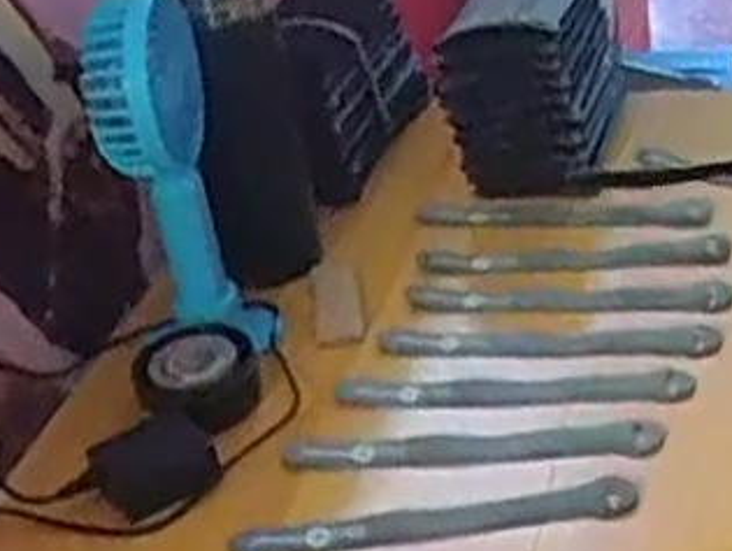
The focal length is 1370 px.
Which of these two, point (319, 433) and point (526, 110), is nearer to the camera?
point (319, 433)

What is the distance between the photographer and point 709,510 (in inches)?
30.00

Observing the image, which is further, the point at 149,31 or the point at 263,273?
the point at 263,273

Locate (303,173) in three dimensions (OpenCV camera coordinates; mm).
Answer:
(-40, -65, 885)

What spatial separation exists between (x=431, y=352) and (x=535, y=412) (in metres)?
0.087

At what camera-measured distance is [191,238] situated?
809 mm

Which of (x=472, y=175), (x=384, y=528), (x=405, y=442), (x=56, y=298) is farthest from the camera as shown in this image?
(x=472, y=175)

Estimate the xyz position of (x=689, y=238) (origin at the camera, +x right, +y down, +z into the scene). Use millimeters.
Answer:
(208, -24, 871)

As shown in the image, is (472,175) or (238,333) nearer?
(238,333)

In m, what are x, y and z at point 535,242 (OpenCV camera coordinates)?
(0.112, -0.022, 0.904)

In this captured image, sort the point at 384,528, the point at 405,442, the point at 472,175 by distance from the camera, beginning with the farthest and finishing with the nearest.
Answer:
1. the point at 472,175
2. the point at 405,442
3. the point at 384,528

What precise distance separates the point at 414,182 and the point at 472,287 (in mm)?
109

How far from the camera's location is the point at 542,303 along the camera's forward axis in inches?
33.27

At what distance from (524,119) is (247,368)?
27.1cm

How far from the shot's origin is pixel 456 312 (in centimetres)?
84.2

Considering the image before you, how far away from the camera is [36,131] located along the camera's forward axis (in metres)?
0.811

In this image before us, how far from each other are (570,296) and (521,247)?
61 millimetres

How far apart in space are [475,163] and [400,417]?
24.7cm

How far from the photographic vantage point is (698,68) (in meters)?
1.305

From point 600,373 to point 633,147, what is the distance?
301 mm

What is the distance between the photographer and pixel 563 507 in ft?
2.216

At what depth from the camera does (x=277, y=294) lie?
872mm

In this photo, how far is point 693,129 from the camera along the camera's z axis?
1006 mm
